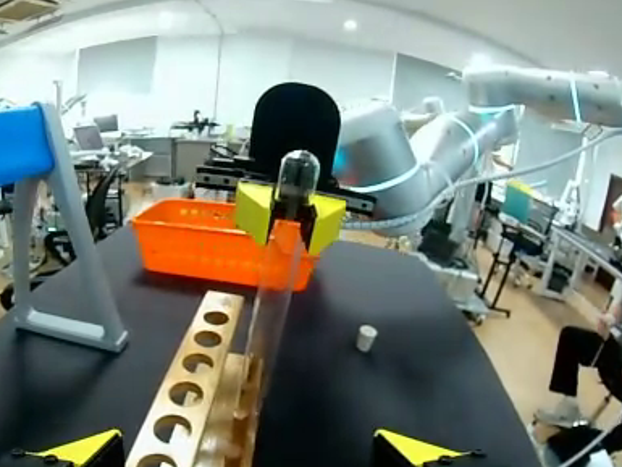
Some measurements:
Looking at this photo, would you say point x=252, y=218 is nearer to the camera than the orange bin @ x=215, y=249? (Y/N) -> Y
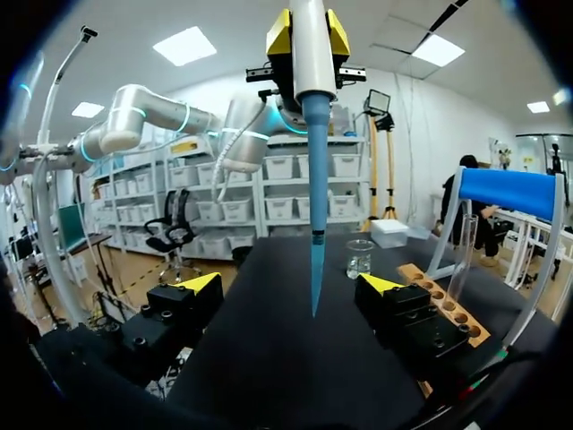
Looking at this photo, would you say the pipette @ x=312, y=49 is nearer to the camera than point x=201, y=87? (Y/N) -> Y
